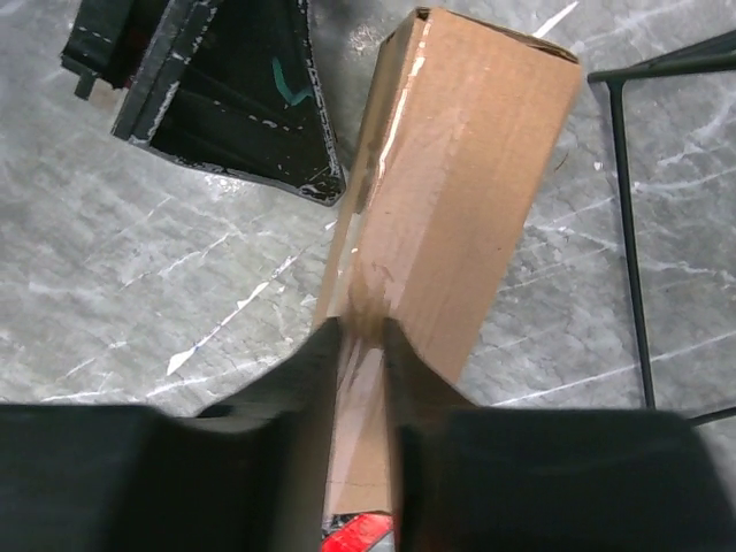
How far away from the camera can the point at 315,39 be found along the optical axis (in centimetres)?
20.7

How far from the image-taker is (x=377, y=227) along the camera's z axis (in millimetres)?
133

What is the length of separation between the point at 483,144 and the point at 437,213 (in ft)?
0.076

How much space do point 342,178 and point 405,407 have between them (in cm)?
12.4

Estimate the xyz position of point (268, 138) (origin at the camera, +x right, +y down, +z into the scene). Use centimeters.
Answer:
(-3.8, -4.8, 16.0)

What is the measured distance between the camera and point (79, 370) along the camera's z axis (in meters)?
0.267

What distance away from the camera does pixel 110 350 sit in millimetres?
262

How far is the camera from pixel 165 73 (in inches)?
4.80

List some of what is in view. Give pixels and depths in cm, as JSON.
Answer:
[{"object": "small brown cardboard box", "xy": [460, 196], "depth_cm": 13.2}]

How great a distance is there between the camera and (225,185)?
23.0 centimetres

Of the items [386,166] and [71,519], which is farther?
[386,166]

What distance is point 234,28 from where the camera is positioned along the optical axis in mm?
132

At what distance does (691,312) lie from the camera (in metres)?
0.257

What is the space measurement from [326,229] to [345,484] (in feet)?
0.409

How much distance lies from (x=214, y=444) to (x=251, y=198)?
0.203 metres

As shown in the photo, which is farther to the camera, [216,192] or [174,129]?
[216,192]

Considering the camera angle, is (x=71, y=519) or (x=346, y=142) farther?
(x=346, y=142)

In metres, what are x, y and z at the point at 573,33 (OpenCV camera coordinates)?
(0.091, -0.111, 0.207)
